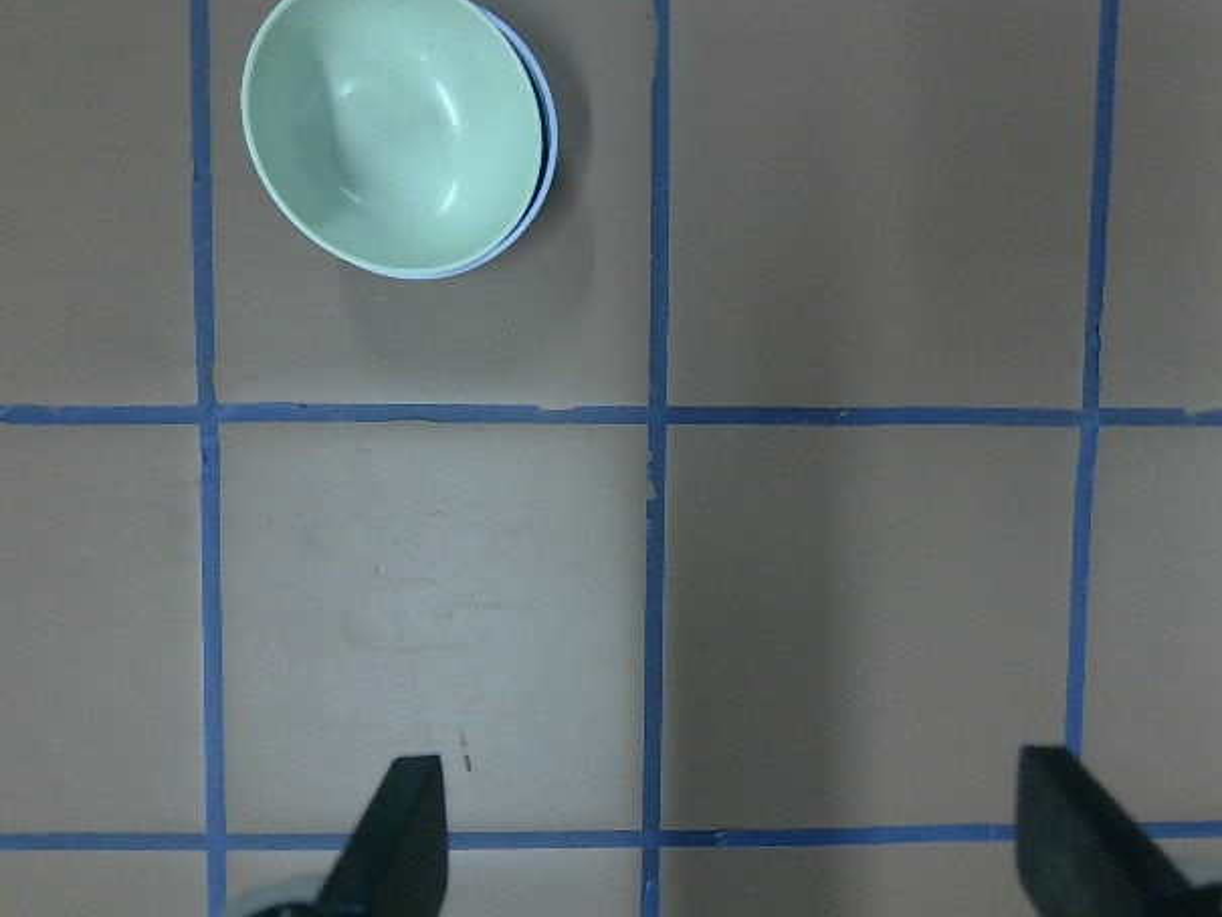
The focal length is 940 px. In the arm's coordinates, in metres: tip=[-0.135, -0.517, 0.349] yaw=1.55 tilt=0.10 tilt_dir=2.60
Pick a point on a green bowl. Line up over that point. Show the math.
Green bowl: at (392, 128)
Where the gripper would land: (648, 524)
Error right in the picture ≈ -0.128 m
Error up in the picture ≈ 0.212 m
Picture right, in the arm's axes = (cos(yaw), sin(yaw)) = (cos(1.55), sin(1.55)) = (0.021, 1.000)
Picture up, in the arm's axes = (-sin(yaw), cos(yaw)) = (-1.000, 0.021)
Move = error right * picture right + error up * picture up = -0.128 * (0.021, 1.000) + 0.212 * (-1.000, 0.021) = (-0.215, -0.124) m
New position = tip + move = (-0.135, -0.517) + (-0.215, -0.124) = (-0.350, -0.641) m
Length of the move = sqrt((-0.215)^2 + (-0.124)^2) = 0.248 m
Lined up before the move (within 0.02 m)? 0.248 >= 0.02, so no
